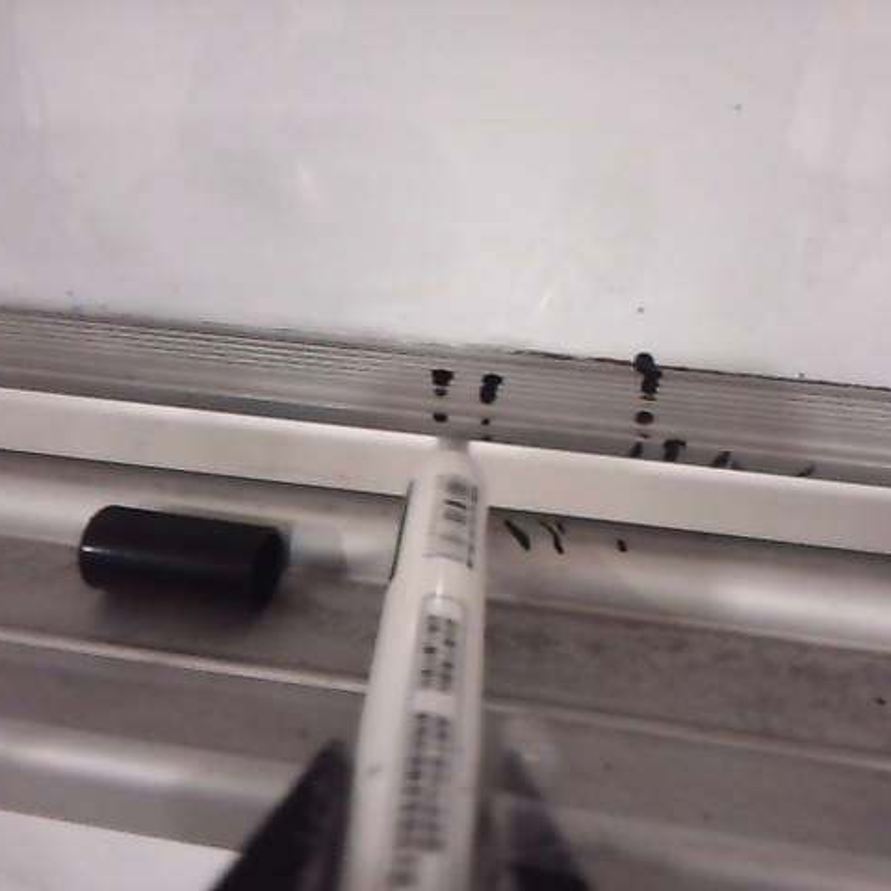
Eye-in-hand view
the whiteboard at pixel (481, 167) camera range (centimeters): 13.1
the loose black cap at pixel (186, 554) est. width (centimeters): 1.5
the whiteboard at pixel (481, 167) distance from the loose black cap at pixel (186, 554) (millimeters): 81
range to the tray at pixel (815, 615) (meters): 0.145
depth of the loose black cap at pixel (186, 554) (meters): 0.146
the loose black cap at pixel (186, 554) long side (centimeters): 3.7
